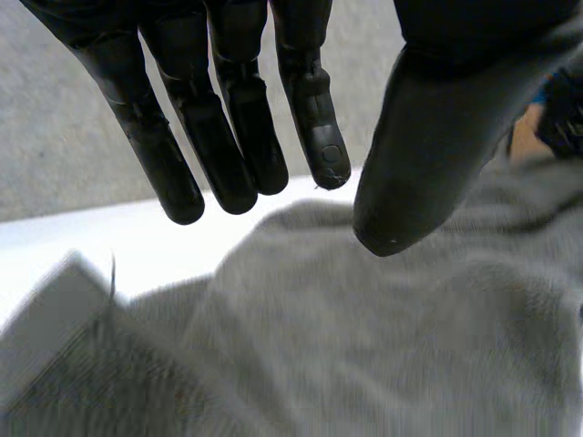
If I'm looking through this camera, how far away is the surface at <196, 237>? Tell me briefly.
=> The camera depth at the surface at <196, 237> is 48 centimeters.
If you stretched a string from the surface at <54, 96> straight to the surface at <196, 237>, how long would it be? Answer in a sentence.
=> Measured in 3D, the distance from the surface at <54, 96> to the surface at <196, 237> is 34 centimeters.
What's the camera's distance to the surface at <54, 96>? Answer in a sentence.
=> From the lens, the surface at <54, 96> is about 56 centimeters away.
